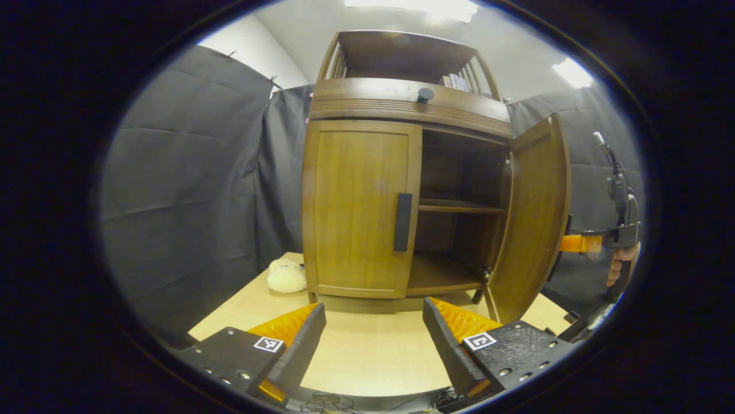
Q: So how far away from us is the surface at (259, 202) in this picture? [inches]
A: It's roughly 38.0 in from the lens.
